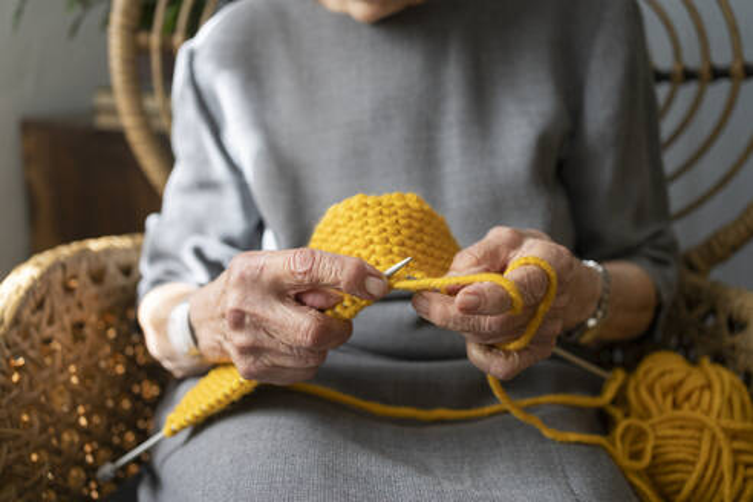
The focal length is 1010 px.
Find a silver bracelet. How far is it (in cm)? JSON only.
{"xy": [600, 309], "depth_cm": 67.1}
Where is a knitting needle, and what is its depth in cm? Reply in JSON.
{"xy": [155, 438], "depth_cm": 63.7}
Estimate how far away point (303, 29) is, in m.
0.73
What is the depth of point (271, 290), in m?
0.56
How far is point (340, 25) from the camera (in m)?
0.73
